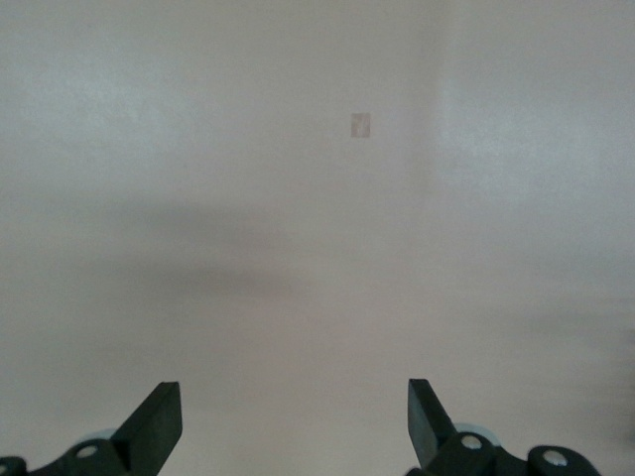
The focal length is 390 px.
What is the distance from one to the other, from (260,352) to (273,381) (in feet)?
0.157

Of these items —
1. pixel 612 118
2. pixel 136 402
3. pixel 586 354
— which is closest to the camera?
pixel 612 118

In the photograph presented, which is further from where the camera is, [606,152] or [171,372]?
[171,372]

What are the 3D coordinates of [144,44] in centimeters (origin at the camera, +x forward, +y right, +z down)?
(48.2, -22.3, -25.1)

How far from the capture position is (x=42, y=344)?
565 mm

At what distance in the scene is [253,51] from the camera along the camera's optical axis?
478 millimetres

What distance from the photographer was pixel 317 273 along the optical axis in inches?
20.69

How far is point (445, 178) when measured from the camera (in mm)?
495

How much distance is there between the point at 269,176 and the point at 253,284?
150mm

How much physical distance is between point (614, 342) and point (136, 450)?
0.618m

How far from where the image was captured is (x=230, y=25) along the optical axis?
1.553ft

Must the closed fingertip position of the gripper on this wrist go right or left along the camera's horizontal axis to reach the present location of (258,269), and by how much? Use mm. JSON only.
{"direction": "left", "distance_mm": 75}

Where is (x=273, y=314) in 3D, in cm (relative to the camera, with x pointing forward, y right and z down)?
(53.9, -6.6, 10.2)

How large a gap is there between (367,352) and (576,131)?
39.5cm

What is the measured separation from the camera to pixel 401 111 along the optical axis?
0.482m

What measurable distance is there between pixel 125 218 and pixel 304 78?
0.999 feet

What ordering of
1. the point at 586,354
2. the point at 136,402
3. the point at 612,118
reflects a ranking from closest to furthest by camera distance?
the point at 612,118 → the point at 586,354 → the point at 136,402

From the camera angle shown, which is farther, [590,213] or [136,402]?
[136,402]

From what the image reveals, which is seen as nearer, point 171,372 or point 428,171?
point 428,171

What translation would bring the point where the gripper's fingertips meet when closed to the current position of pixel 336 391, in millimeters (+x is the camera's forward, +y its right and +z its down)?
(391, 34, 154)

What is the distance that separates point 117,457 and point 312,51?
47.7cm

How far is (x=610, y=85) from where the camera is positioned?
465 millimetres

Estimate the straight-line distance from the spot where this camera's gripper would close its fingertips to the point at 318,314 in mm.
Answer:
374

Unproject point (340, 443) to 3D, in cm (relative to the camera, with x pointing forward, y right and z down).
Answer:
(57.0, 3.0, 30.1)

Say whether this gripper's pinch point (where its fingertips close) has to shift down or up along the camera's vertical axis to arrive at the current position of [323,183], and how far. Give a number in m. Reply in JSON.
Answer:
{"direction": "up", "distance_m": 0.138}

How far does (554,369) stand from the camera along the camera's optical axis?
1.751ft

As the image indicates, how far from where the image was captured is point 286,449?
0.577 m
